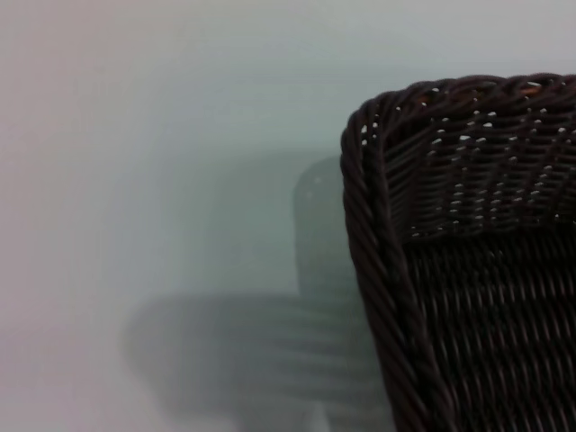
I'd like the distance from the camera to the brown basket located at (450, 270).
=> about 27.9 centimetres
Straight-line distance, the spot at (473, 100) to the brown basket located at (450, 270)?
=> about 9.4 centimetres
Tell me the distance from the viewpoint to the spot at (473, 100).
=> about 22.2 centimetres
